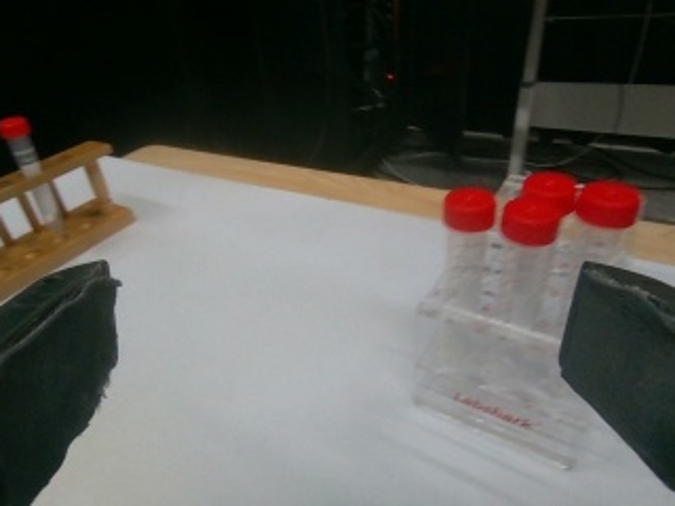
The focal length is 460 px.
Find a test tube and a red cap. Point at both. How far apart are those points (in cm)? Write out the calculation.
Test tube: at (13, 127), depth ≈ 37.2 cm
Red cap: at (469, 203), depth ≈ 18.4 cm
Gap in the image plane ≈ 30.9 cm
Depth gap = 37.2 - 18.4 = 18.8 cm
Straight-line distance = sqrt(gap in the image plane^2 + depth gap^2) = sqrt(30.9^2 + 18.8^2) = 36.2 cm
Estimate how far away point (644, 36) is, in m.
1.488
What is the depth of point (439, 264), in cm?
36.0
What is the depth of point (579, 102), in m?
1.429
